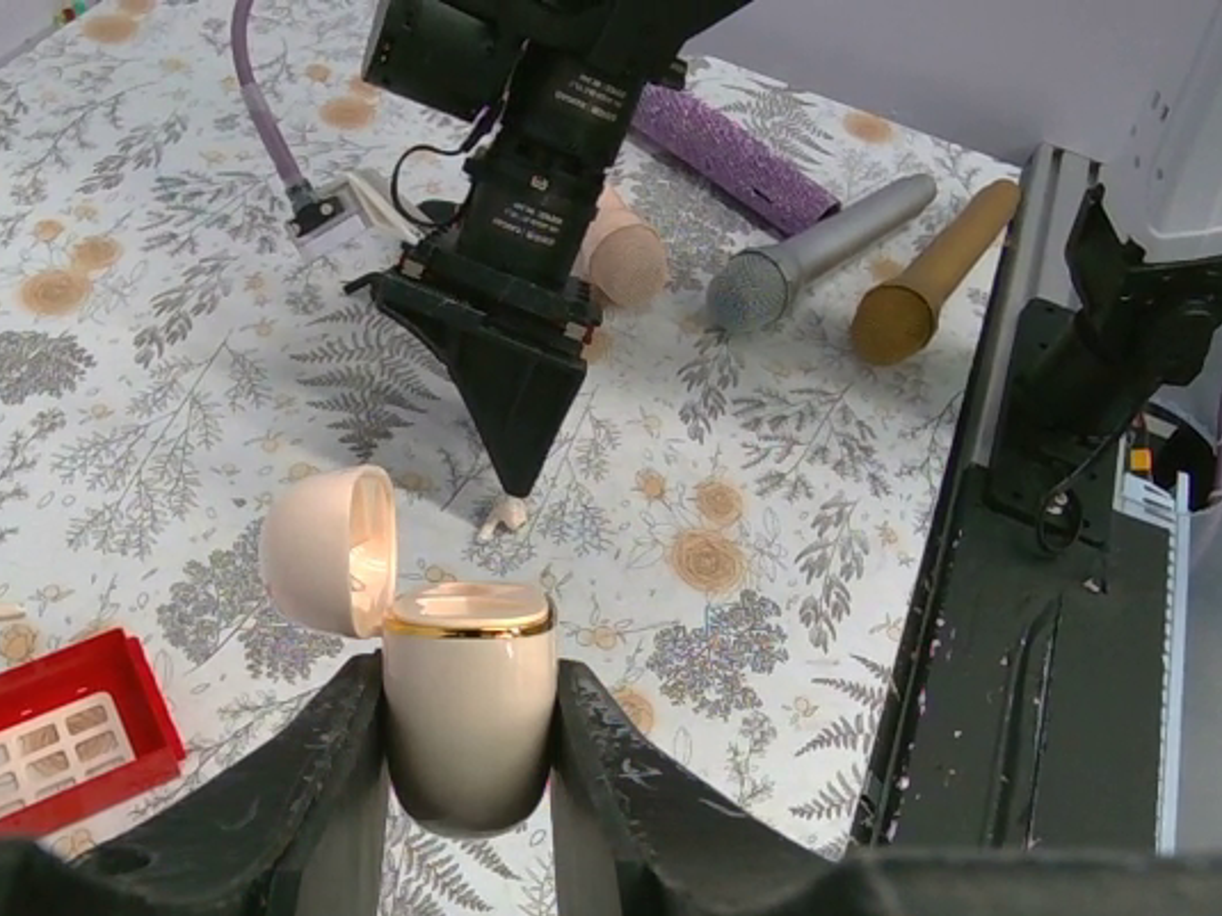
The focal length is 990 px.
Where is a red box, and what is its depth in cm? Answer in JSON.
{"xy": [51, 718], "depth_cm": 43.6}
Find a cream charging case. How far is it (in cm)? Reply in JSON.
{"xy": [467, 633], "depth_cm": 11.6}
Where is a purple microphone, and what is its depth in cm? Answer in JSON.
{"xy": [674, 119], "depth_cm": 70.3}
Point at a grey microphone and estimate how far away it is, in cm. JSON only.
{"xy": [764, 279], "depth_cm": 59.6}
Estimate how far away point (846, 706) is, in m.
0.486
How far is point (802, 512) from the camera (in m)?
0.553
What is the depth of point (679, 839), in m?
0.081
